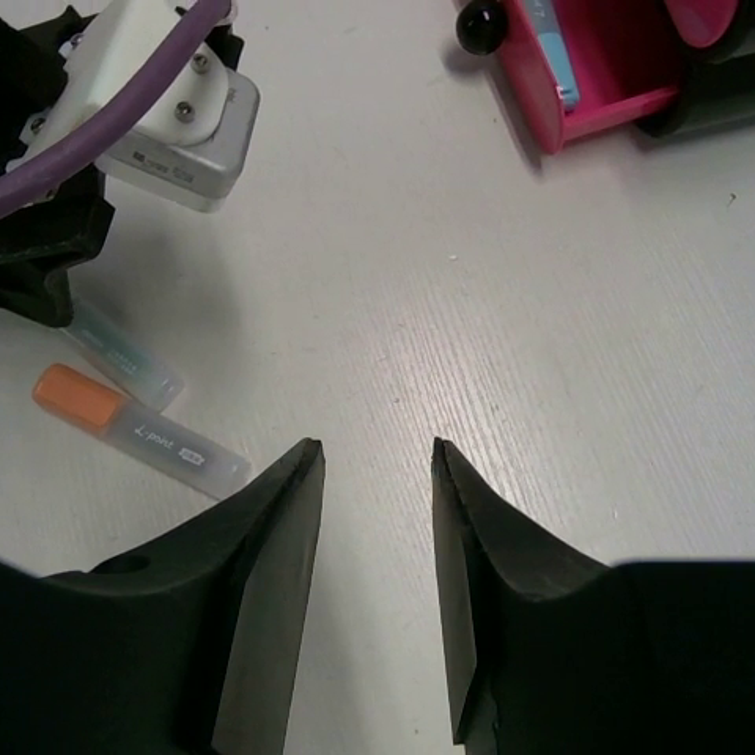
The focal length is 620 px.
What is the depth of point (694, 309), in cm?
35.5
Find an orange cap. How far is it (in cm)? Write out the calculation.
Position in the image: (68, 394)
Edges: (40, 380), (113, 417)
Size in pixels = √((113 - 40)² + (417 - 380)²) = 82 px
Actual size ≈ 4.2 cm
Depth = focal length × actual size / size in pixels = 620 × 4.2 / 82 = 31.8 cm
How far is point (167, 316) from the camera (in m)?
0.336
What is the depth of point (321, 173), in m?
0.363
